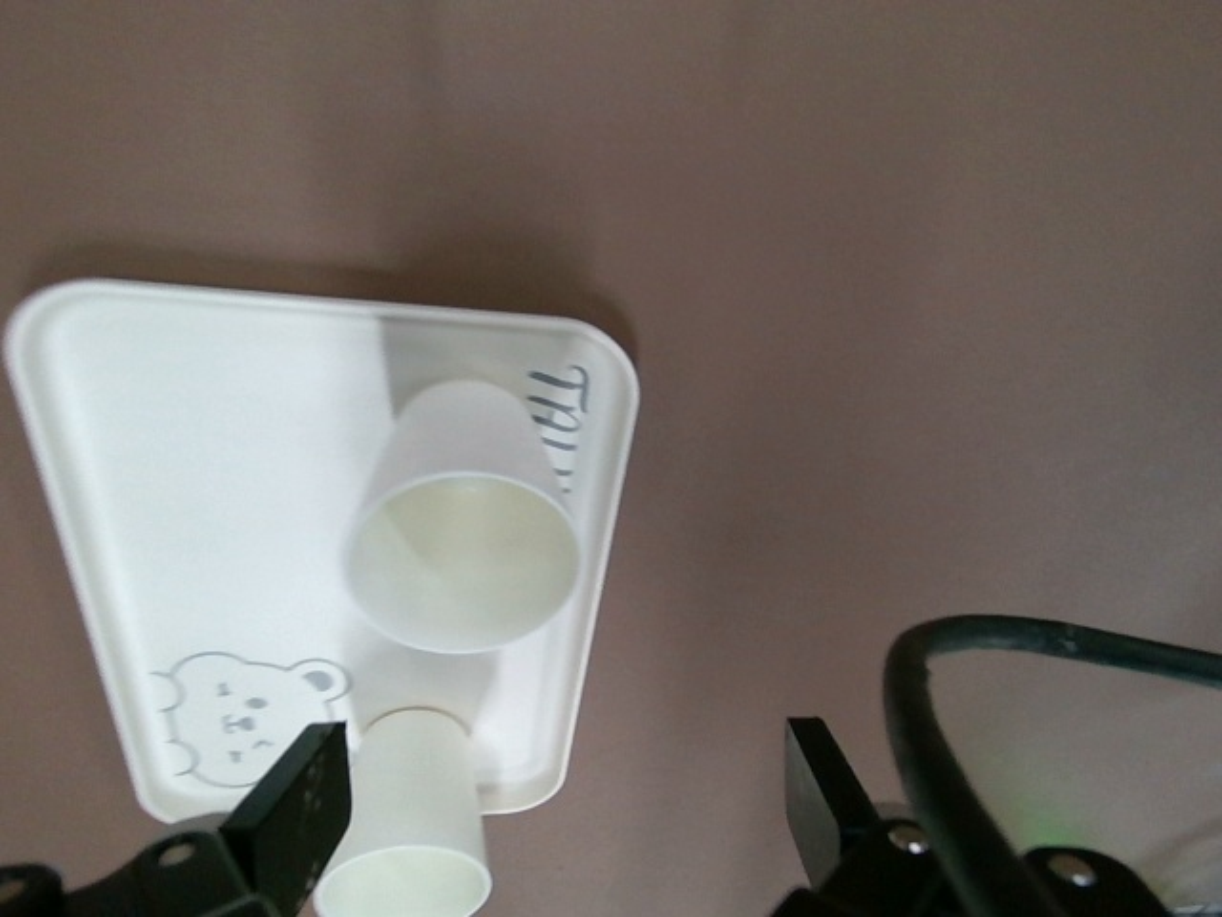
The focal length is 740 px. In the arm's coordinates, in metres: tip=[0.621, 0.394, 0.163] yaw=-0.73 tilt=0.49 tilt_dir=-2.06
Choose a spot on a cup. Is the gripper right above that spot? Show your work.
Cup: at (409, 854)
Going straight down, the gripper lands at: (539, 462)
Offset right in the picture: about -0.074 m
Offset up in the picture: about -0.203 m
Picture right, in the arm's axes = (cos(yaw), sin(yaw)) = (cos(-0.73), sin(-0.73)) = (0.745, -0.667)
Picture up, in the arm's axes = (-sin(yaw), cos(yaw)) = (0.667, 0.745)
Move = offset right * picture right + offset up * picture up = -0.074 * (0.745, -0.667) + (-0.203) * (0.667, 0.745) = (-0.191, -0.102) m
New position = tip + move = (0.621, 0.394) + (-0.191, -0.102) = (0.430, 0.292) m
Distance to move = sqrt((-0.191)^2 + (-0.102)^2) = 0.217 m
Lined up (within 0.02 m)? 0.217 >= 0.02, so no
